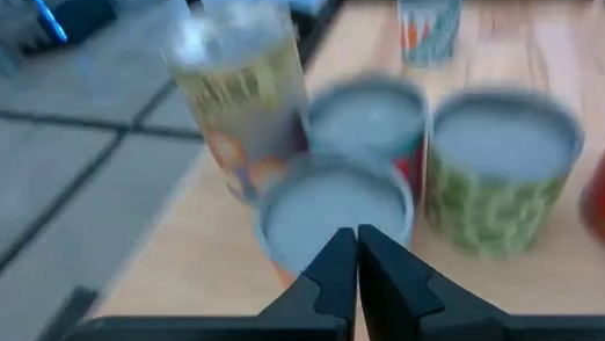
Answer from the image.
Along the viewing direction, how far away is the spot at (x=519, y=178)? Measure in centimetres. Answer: 14.0cm.
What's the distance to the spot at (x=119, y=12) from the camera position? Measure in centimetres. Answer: 307.9cm.
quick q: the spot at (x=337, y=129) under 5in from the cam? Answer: No.
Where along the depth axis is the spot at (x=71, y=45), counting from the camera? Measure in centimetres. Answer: 278.4cm.
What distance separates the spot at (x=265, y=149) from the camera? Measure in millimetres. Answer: 194mm.
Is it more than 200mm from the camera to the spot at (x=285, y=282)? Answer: No.
